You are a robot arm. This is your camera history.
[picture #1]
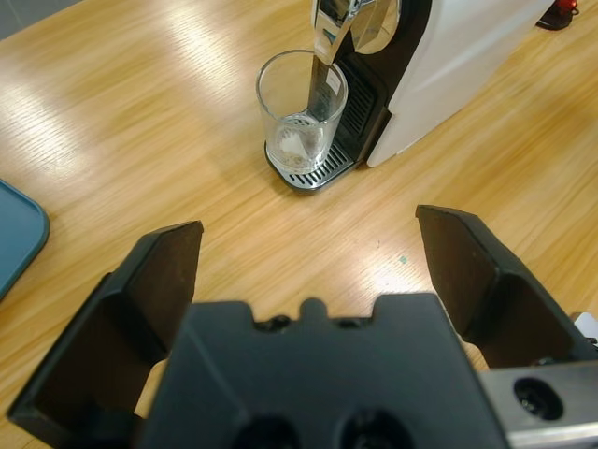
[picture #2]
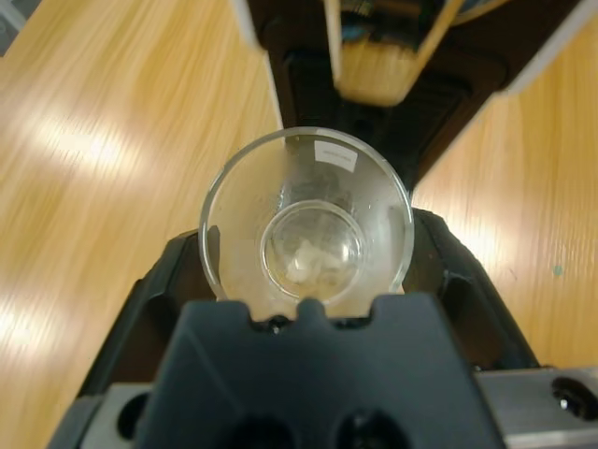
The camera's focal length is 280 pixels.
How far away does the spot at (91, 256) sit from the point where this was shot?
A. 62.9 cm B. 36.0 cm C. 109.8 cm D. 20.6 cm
D.
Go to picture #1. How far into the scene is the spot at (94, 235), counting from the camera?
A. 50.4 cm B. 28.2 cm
B.
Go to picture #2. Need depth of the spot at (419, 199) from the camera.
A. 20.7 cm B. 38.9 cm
A.
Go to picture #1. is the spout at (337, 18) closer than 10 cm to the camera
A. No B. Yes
A.
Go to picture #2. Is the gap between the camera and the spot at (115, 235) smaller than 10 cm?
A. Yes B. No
B.
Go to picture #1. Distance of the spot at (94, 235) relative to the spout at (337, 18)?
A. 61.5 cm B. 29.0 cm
B.
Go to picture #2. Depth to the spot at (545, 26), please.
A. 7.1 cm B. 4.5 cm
A.
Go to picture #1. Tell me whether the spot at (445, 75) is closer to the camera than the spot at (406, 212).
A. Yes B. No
A.
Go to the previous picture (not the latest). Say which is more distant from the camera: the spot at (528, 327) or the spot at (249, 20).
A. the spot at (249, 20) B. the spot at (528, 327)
A.
